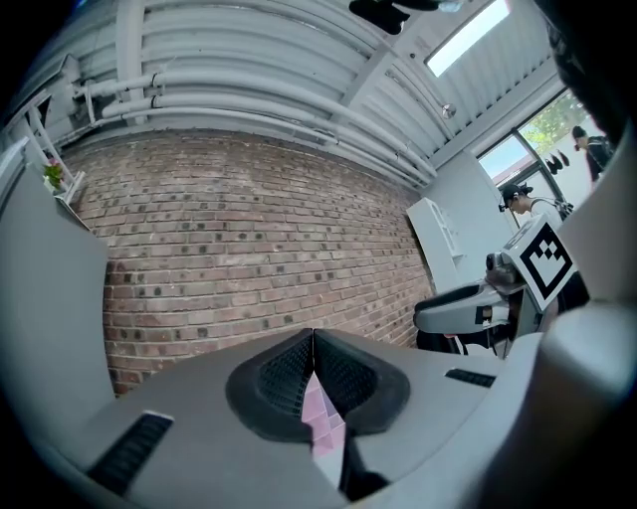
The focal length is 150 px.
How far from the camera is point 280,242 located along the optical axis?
2.544 feet

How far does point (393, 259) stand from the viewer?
116.3cm

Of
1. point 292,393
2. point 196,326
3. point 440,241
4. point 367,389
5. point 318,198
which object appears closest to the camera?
point 367,389

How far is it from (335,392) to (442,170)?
3128 millimetres

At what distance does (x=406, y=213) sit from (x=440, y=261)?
71.5cm

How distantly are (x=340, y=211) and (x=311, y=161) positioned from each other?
21.03 inches

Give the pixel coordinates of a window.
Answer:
[542,123]

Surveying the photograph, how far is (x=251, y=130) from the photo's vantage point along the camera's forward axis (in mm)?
1006

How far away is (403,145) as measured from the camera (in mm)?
1323

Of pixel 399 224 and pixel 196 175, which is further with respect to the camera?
pixel 399 224

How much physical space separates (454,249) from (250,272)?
6.066 ft

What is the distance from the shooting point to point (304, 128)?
103.9 cm

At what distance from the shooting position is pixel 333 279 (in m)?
0.838

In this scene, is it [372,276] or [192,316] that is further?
[372,276]

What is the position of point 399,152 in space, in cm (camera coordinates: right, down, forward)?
(100.9, -124.7, 148.3)

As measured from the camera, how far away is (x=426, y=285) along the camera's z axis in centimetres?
129.3

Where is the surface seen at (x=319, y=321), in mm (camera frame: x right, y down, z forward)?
(18, 334, 714)

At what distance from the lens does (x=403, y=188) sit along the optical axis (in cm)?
196.2
